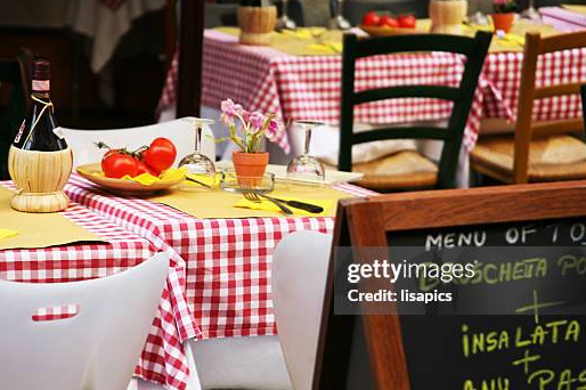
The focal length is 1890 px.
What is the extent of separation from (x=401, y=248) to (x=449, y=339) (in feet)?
0.51

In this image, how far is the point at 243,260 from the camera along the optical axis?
3.61m

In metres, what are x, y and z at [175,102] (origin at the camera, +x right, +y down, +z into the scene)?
(-0.49, -0.38, 7.77)

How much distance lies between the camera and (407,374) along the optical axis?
6.93ft

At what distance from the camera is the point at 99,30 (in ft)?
36.9

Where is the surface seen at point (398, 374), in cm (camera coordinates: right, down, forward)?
(12, 20, 208)

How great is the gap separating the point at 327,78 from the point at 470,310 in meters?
4.41

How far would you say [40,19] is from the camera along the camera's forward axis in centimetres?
1192

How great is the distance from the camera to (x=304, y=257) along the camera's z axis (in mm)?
2997

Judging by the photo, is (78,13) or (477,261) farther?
(78,13)

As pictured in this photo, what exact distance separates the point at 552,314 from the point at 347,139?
150 inches

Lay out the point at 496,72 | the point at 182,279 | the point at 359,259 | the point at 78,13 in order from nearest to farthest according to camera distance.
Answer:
the point at 359,259
the point at 182,279
the point at 496,72
the point at 78,13

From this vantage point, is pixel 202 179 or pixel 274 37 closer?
pixel 202 179

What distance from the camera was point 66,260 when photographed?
324 cm

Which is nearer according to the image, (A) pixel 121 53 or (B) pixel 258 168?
(B) pixel 258 168

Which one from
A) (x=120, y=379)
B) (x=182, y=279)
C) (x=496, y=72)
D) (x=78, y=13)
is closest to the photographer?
(x=120, y=379)

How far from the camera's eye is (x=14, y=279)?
320 cm

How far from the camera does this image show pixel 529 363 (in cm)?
228

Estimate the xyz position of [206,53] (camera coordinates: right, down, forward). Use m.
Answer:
(-0.34, -0.56, 7.44)

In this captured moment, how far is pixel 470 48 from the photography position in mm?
6108

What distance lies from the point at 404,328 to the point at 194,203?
1744 mm

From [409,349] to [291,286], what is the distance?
851mm

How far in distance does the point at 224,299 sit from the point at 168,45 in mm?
6646
